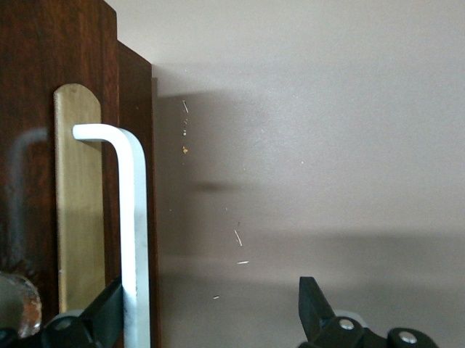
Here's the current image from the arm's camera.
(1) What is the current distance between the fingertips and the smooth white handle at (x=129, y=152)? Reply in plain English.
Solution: From the fingertips, the distance to the smooth white handle at (x=129, y=152) comes to 8.9 centimetres.
